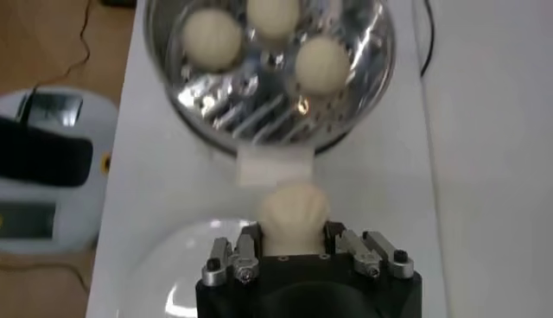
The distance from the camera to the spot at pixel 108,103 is 101.4 centimeters.
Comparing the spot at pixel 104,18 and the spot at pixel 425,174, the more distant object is the spot at pixel 104,18.
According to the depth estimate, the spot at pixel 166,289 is 44.0 centimeters from the camera.
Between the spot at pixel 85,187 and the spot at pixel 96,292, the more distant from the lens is the spot at pixel 85,187.
